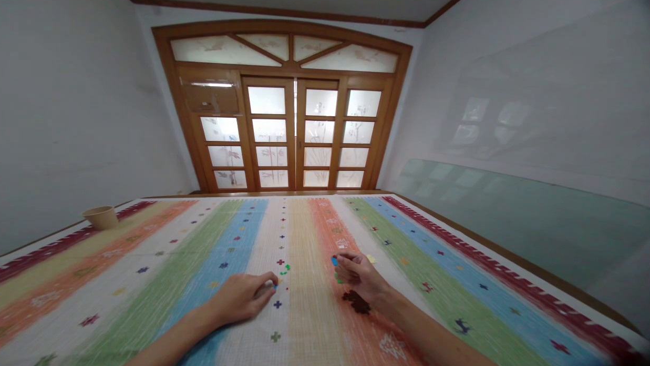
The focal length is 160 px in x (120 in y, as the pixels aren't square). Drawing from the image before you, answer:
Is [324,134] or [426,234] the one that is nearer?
[426,234]

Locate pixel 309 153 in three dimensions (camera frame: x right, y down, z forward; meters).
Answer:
(-0.219, -0.558, 2.346)

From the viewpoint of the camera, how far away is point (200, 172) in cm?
213.7

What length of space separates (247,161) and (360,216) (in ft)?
6.482

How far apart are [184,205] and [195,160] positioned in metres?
1.714

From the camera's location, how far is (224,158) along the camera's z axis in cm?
209.6

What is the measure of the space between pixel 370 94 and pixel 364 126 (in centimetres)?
47.2

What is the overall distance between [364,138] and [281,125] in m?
1.130

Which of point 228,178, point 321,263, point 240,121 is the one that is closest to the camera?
point 321,263

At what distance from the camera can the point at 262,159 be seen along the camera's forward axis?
7.332 feet

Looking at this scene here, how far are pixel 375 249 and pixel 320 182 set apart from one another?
6.924 feet

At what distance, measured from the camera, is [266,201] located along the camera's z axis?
828 mm

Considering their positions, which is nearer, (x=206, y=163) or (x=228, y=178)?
(x=206, y=163)

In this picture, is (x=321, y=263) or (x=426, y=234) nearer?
(x=321, y=263)

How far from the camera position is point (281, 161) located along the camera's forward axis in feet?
7.531

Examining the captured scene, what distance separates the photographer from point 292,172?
245.7cm

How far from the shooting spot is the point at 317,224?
2.113 feet

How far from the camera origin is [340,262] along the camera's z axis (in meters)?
0.309

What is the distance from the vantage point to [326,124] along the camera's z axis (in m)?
2.119

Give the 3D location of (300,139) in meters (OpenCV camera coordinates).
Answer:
(-0.327, -0.772, 2.142)

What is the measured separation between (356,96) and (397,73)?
1.761 ft

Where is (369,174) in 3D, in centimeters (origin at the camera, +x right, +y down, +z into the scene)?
(68.7, -18.3, 265.4)

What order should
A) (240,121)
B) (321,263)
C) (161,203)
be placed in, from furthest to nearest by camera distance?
(240,121) > (161,203) > (321,263)
